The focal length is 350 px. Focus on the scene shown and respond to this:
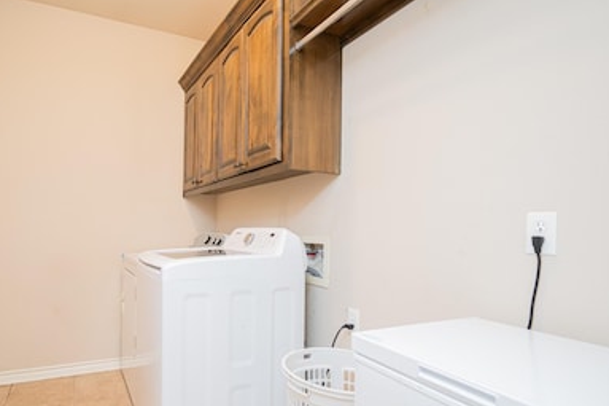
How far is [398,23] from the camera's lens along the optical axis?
154 cm

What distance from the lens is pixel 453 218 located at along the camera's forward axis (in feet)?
4.25

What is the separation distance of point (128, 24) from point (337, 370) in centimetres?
292

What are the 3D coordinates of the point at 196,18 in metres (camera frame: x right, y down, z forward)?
(-0.89, -1.44, 2.75)

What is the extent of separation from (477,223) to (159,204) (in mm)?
2374

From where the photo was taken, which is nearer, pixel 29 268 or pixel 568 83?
pixel 568 83

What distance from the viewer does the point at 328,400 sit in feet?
3.61

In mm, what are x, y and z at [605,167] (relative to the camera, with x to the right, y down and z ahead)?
(683, -75, 1005)

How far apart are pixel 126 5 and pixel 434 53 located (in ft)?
7.52

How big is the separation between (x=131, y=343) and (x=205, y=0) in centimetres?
240

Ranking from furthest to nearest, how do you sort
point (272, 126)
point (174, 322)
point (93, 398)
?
point (93, 398), point (272, 126), point (174, 322)

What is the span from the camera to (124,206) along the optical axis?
264cm

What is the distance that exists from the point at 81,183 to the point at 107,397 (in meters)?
1.55

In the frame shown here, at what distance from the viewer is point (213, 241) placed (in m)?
2.62

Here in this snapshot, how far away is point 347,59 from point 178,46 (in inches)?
73.5

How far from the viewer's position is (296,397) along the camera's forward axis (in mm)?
1171

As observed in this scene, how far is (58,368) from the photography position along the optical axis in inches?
89.3

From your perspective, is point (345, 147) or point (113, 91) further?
point (113, 91)

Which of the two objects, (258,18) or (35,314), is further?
(35,314)

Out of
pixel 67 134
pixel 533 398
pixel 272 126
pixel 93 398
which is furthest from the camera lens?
pixel 67 134

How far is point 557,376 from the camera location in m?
0.72

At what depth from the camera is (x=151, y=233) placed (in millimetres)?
2764

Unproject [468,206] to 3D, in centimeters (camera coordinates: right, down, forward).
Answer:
(49, 2, 126)
